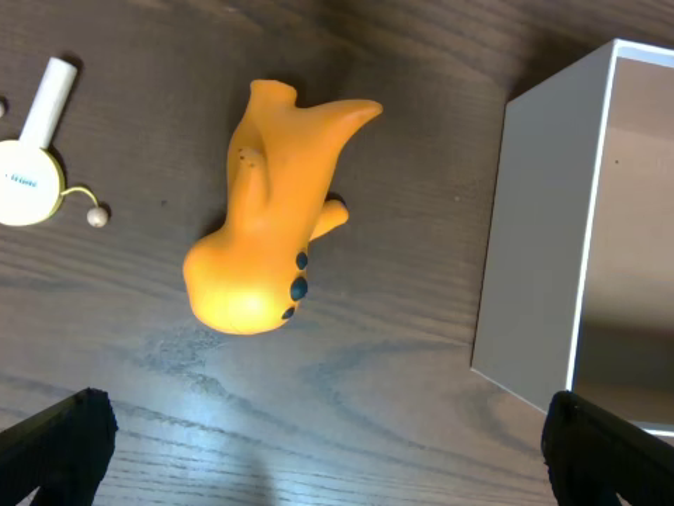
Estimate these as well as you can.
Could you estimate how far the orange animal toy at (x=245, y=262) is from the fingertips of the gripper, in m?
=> Around 0.146 metres to the orange animal toy at (x=245, y=262).
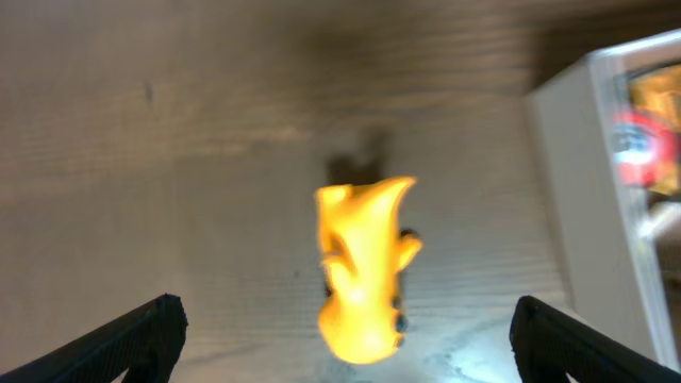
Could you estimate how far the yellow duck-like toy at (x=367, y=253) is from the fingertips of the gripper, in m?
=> Around 0.148 metres to the yellow duck-like toy at (x=367, y=253).
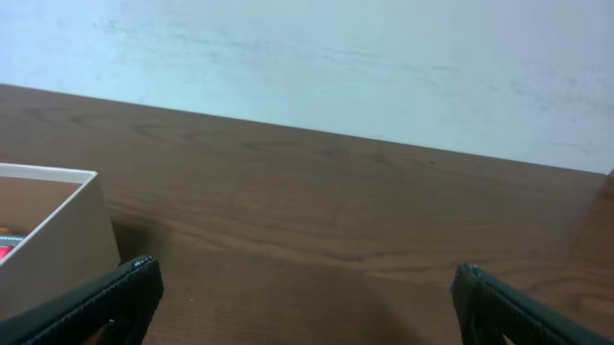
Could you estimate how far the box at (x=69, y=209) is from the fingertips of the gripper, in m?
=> Around 0.200 metres to the box at (x=69, y=209).
